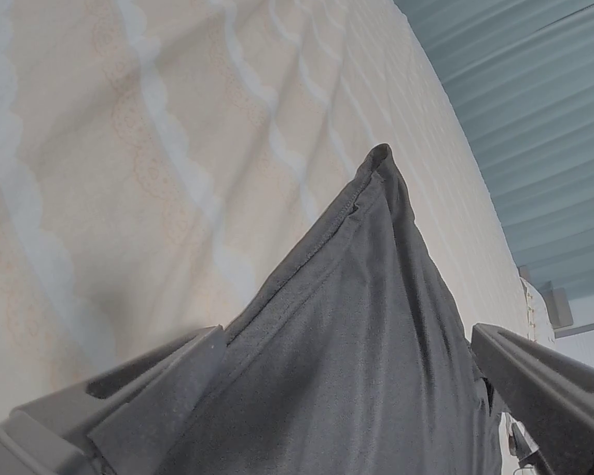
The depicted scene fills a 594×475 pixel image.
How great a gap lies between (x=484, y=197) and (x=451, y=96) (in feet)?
2.33

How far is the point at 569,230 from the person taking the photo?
1.10 meters

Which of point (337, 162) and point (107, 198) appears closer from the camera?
point (107, 198)

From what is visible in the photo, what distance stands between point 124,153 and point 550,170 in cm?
175.5

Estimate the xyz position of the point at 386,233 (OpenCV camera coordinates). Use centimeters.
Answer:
(7.9, -0.2, 23.3)

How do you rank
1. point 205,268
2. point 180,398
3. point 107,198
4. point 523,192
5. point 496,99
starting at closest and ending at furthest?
point 180,398, point 107,198, point 205,268, point 496,99, point 523,192

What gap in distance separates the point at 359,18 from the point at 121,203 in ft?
1.68

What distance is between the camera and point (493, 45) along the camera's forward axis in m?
0.93

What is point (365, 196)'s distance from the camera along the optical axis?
232mm

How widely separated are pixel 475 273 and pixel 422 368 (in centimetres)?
34.5

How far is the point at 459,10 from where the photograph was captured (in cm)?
93.9

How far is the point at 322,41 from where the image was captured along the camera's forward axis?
25.6 centimetres

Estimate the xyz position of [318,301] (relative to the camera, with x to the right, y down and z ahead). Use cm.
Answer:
(1.3, 4.0, 17.0)

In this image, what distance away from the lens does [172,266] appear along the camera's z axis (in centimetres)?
11.9

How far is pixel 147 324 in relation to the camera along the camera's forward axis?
0.349ft

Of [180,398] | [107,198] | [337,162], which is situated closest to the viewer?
[180,398]

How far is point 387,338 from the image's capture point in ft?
0.65

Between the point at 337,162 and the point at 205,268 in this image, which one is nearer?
the point at 205,268

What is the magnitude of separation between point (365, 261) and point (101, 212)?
17.8 centimetres

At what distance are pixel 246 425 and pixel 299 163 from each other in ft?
0.52

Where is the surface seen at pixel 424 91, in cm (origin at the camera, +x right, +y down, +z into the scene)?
(32.8, -38.2, 58.9)

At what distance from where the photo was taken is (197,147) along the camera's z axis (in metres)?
0.14

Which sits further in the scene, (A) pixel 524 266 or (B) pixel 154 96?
(A) pixel 524 266
